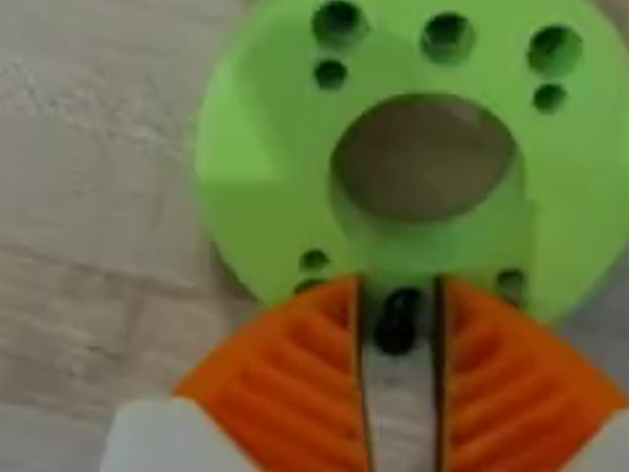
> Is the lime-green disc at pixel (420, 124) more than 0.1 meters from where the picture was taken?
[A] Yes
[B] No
A
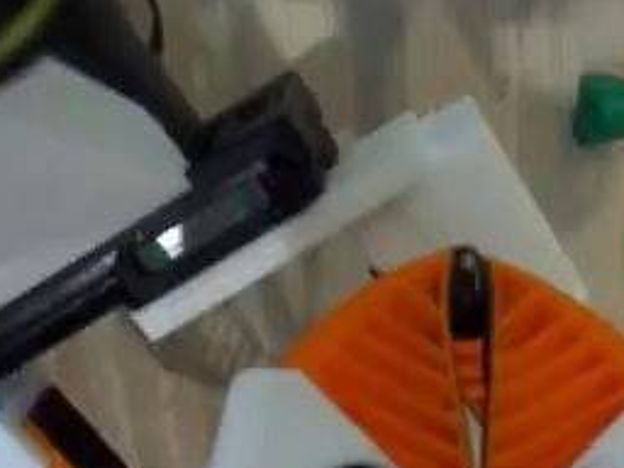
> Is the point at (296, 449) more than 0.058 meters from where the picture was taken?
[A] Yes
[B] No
A
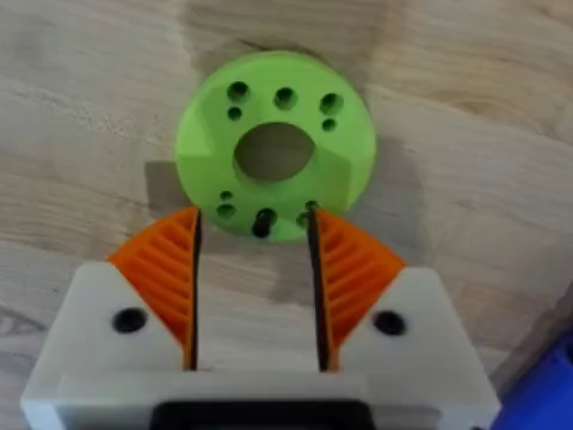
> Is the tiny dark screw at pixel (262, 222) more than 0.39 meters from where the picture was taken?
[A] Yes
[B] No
B
